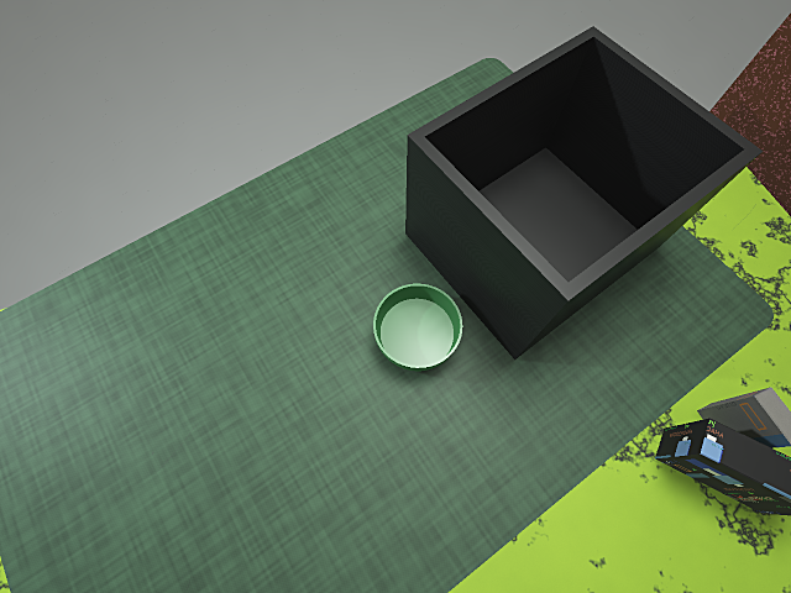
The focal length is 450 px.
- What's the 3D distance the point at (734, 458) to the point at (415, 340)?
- 23.5 cm
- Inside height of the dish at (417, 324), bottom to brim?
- 2.1 cm
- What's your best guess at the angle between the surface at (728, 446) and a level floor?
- 0°
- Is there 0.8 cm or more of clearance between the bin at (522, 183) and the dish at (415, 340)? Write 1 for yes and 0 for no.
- 1
